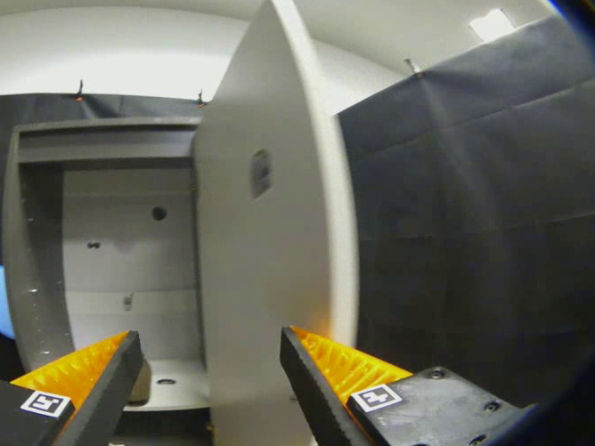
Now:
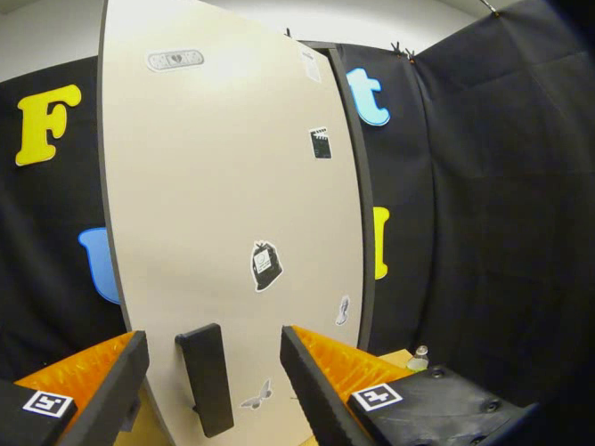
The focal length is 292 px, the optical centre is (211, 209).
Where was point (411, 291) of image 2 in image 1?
hidden
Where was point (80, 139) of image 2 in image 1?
out of view
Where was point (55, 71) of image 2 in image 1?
out of view
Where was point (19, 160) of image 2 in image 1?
out of view
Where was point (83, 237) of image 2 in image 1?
out of view
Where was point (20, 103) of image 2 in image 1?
out of view
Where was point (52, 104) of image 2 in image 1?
out of view
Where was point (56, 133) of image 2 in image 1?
out of view
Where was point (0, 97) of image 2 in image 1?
out of view
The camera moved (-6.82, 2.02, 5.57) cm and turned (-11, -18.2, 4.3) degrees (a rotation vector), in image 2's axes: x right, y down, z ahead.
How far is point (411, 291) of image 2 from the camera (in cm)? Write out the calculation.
Same point in image 1: hidden, so can't triangulate
Depth ≈ 102.4 cm
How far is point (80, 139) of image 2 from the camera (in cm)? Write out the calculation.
Same point in image 1: out of view, so can't triangulate
Depth ≈ 93.9 cm
